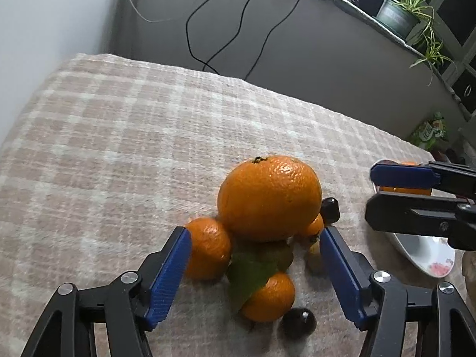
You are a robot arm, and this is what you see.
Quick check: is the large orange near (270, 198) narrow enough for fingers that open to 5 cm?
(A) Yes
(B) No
(B) No
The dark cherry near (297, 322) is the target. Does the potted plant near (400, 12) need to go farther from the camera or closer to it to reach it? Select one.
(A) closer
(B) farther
(A) closer
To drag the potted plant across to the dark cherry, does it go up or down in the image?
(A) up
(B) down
(B) down
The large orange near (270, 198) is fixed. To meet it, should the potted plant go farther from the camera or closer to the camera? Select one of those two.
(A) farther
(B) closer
(B) closer
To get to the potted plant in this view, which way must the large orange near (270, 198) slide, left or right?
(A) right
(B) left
(A) right
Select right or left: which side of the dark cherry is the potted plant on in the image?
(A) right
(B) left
(A) right
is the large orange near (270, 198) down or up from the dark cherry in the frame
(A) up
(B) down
(A) up
